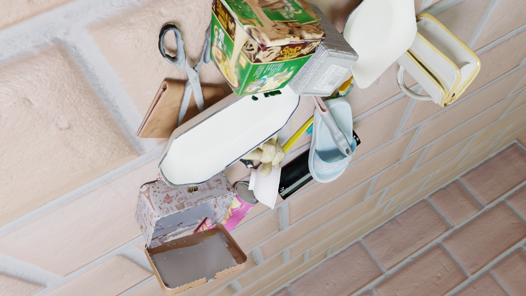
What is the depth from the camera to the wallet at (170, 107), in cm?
57.8
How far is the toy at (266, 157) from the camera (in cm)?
76.4
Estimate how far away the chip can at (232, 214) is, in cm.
93.1
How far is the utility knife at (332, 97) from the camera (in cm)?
84.0
